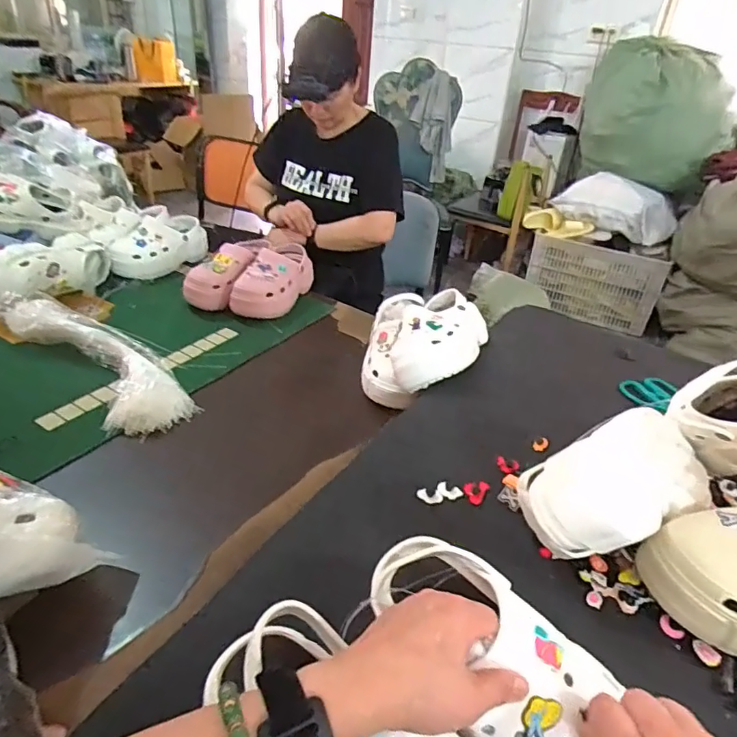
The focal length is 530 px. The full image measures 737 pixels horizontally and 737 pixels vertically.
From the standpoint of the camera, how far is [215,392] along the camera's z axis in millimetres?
926

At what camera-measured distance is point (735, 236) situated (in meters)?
2.088

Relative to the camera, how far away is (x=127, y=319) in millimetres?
1060

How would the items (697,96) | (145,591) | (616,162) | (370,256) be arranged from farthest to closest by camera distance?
1. (616,162)
2. (697,96)
3. (370,256)
4. (145,591)

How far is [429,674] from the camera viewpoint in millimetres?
302

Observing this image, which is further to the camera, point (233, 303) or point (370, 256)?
point (370, 256)

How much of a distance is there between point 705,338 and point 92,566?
2454mm

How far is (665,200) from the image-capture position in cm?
242.3

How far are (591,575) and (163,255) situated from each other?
112.8 centimetres

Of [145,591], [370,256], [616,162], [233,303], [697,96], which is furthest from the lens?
[616,162]

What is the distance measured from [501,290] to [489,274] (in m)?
0.131

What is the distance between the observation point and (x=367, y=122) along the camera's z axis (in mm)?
1320

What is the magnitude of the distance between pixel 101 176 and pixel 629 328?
2.403m

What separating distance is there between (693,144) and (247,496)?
254.3cm

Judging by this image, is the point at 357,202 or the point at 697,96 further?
the point at 697,96

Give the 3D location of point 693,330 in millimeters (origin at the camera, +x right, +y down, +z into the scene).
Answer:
(1421, -166, 2302)

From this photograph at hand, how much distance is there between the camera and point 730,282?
83.97 inches

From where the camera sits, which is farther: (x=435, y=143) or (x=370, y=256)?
(x=435, y=143)

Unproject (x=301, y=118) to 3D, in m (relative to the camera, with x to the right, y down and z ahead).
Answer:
(-0.173, -0.641, 1.351)

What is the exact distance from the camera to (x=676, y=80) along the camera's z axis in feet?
7.541

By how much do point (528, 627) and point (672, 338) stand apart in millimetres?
2384

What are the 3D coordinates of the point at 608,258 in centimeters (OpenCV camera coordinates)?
(115.3, -52.8, 253.3)

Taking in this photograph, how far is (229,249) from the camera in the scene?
1162 millimetres
